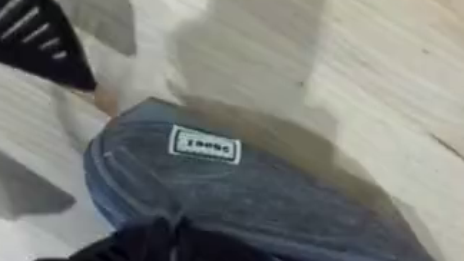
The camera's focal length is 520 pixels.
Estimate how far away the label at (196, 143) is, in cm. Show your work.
Actual span ~ 3.8 cm
Edges: (169, 139), (241, 150)
Apparent span = sqrt((241 - 169)**2 + (150 - 139)**2) = 73 px
Distance from the camera = focal length * actual span / apparent span = 520 * 3.8 / 73 = 27.1 cm
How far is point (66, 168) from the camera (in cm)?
32.8
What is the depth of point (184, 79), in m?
0.300
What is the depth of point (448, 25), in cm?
27.8
